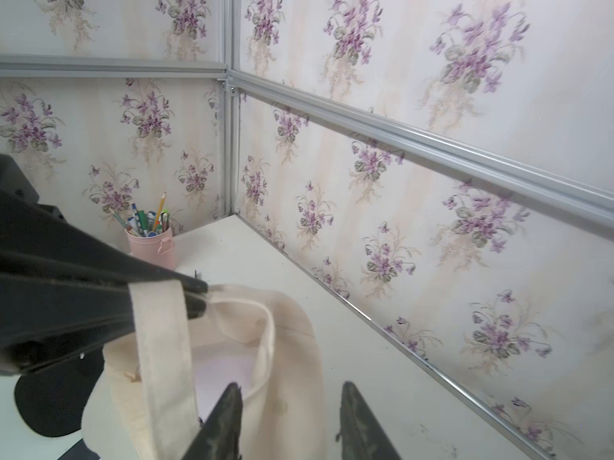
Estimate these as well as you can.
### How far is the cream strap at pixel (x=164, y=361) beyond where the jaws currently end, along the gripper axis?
7 millimeters

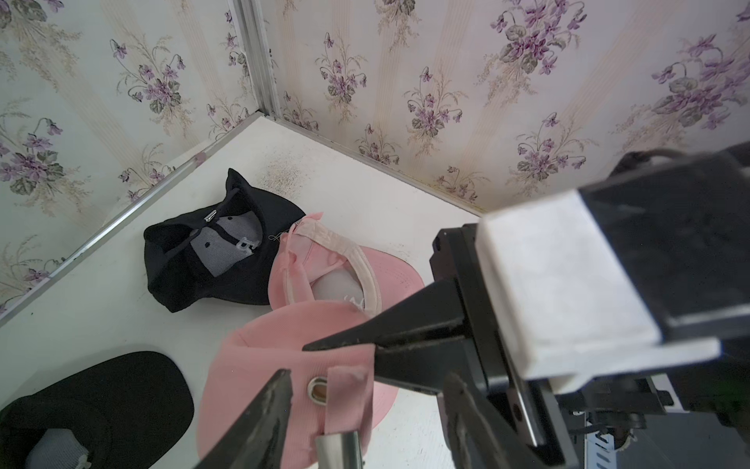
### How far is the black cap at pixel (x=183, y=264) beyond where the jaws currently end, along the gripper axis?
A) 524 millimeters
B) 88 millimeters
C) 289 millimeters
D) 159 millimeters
C

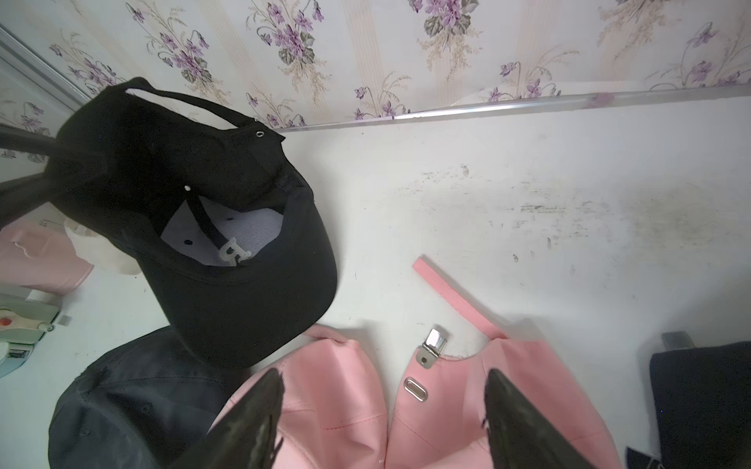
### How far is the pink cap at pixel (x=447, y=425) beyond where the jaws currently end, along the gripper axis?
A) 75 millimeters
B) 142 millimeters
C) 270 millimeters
A

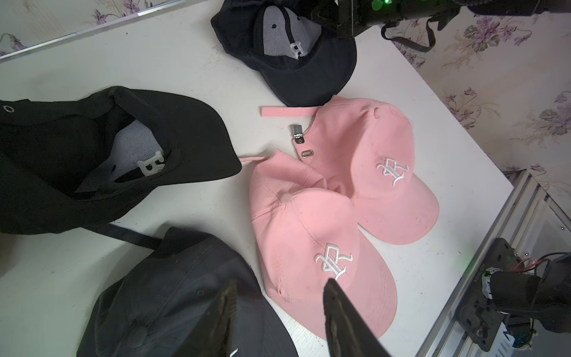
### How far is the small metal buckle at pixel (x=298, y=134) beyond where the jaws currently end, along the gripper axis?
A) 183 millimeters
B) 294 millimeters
B

